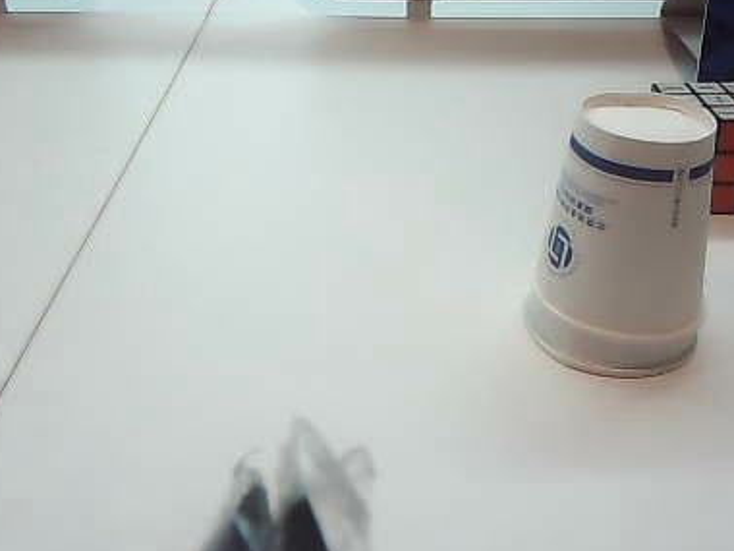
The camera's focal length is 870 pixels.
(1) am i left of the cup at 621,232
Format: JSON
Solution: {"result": true}
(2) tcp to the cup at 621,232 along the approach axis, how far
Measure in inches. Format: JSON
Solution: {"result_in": 8.7}
